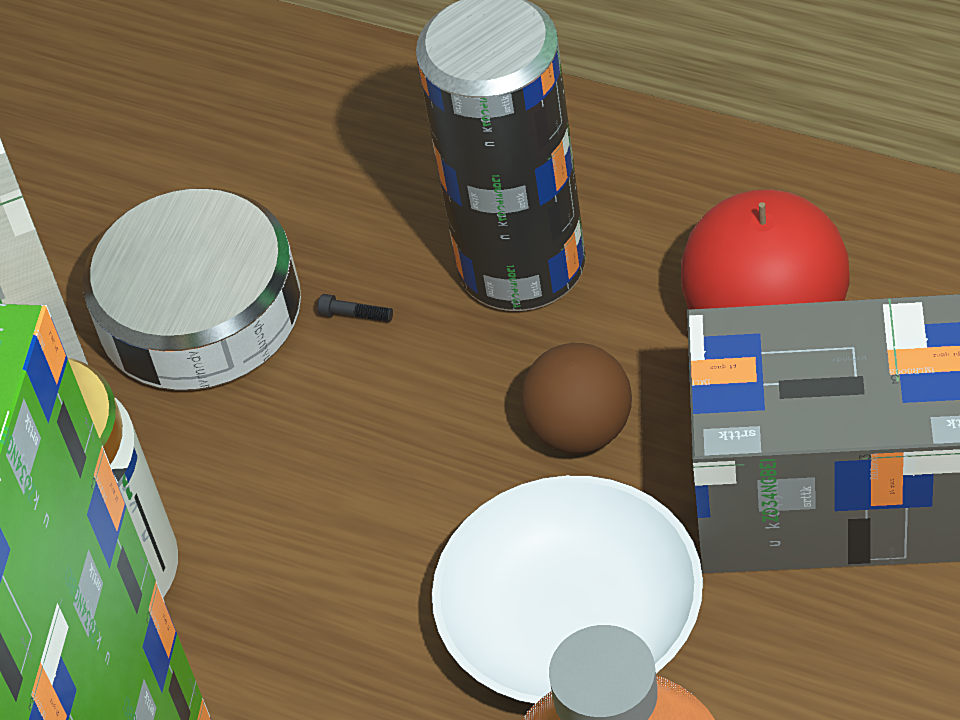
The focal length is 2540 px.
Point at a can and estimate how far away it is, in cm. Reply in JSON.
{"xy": [192, 289], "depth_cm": 101.6}
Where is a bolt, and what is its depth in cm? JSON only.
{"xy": [352, 309], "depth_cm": 103.7}
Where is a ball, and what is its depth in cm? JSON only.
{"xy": [576, 398], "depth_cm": 95.7}
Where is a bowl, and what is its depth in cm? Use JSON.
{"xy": [562, 578], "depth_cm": 94.9}
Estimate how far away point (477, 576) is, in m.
0.95
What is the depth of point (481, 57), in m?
0.94
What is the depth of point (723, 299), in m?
0.97
